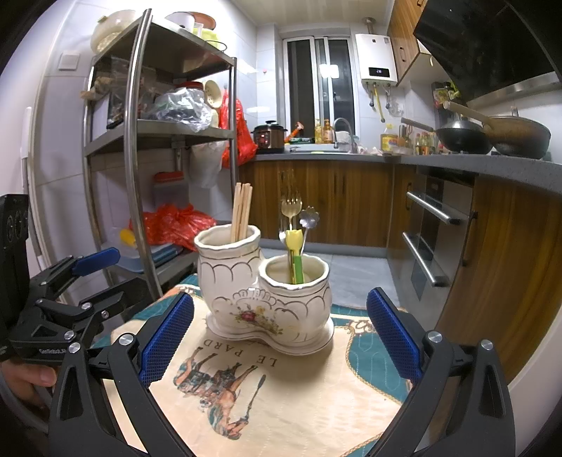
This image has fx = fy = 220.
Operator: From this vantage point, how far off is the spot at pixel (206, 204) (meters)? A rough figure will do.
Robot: 1.33 m
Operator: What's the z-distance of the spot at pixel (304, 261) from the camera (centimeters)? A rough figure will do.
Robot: 28 cm
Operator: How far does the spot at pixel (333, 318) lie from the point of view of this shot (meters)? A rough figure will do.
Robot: 0.32 m
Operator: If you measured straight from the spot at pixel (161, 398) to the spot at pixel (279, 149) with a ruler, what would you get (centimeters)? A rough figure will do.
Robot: 180 cm
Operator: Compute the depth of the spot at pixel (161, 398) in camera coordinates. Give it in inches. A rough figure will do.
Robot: 7 in
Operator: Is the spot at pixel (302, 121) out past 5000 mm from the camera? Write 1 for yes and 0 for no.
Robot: 0
